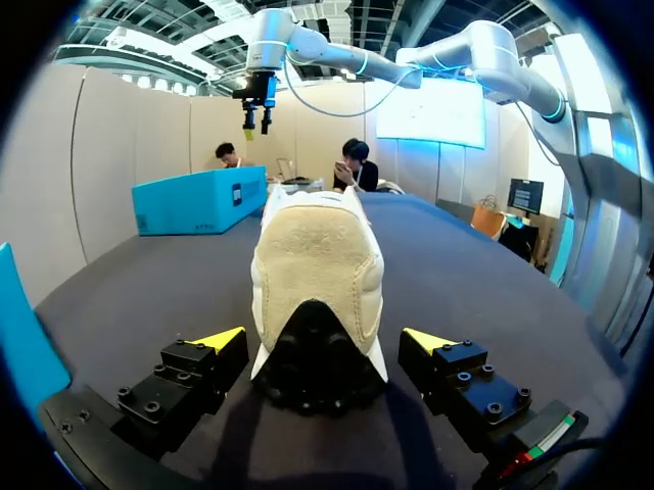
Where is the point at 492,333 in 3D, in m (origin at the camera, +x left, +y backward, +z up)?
(-0.166, -0.156, -0.083)

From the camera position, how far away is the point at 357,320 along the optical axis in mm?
93

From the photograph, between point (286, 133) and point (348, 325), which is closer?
point (348, 325)

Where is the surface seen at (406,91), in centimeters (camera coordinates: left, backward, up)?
(-75.2, -150.9, 148.0)

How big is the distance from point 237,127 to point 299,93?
901mm

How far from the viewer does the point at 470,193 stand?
5.606ft

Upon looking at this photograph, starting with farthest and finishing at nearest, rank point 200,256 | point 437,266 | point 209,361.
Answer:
point 200,256, point 437,266, point 209,361

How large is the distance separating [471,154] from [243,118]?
269.9cm

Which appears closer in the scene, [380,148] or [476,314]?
[476,314]

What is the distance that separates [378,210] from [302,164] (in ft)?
6.568

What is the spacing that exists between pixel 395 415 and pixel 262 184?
0.719 metres

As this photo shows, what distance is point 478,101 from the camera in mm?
1188

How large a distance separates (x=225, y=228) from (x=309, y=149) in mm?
2167

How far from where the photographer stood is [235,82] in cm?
324.0

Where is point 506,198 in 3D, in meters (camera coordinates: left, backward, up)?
(-2.076, -1.782, 0.592)

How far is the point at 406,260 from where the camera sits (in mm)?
315

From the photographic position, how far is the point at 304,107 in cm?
213.1

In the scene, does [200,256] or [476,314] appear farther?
[200,256]

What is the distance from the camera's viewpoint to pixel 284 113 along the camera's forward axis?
220.7cm

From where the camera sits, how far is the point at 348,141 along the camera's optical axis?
149.8 cm

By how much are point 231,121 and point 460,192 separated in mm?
2760

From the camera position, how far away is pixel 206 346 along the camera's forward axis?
2.99 inches

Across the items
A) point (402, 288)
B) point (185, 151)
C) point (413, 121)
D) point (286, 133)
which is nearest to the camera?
point (402, 288)
